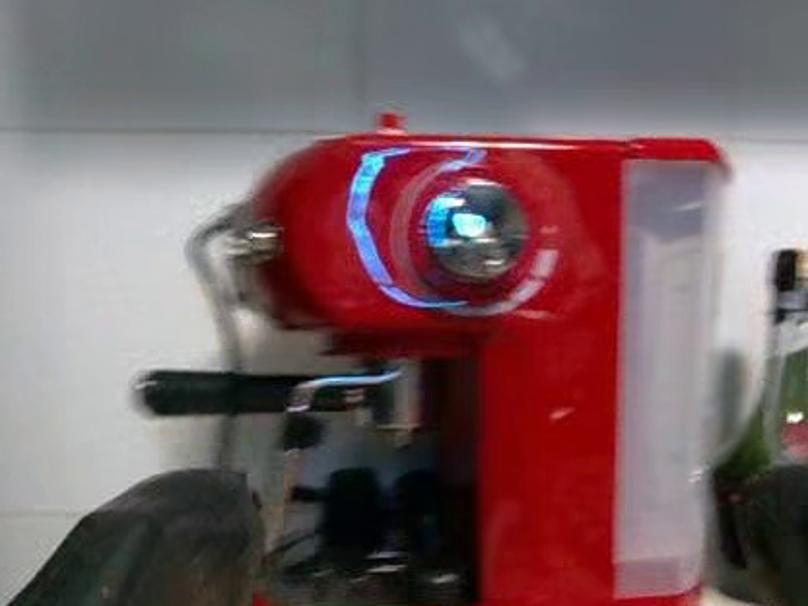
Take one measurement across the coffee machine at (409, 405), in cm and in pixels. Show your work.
Real size ≈ 31.5 cm
Endpoints: (138, 389), (706, 424)
Apparent size = √((706 - 138)² + (424 - 389)²) = 569 px
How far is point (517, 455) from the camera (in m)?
0.391
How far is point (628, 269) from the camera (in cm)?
38.7
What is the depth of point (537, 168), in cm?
37.5
